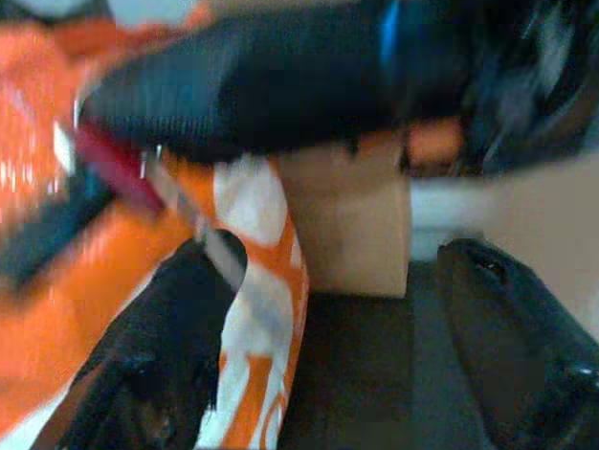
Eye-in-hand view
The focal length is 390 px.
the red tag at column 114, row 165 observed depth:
6.6 centimetres
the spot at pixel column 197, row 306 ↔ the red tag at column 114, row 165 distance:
3.1 centimetres
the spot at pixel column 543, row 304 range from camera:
6.8 centimetres
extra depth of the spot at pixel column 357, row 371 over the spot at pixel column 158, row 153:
35.5 centimetres
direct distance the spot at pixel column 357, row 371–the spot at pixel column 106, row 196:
40.5 centimetres
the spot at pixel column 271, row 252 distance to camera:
35.2 centimetres
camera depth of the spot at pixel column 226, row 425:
27.9 centimetres
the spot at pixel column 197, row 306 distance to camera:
7.7 centimetres
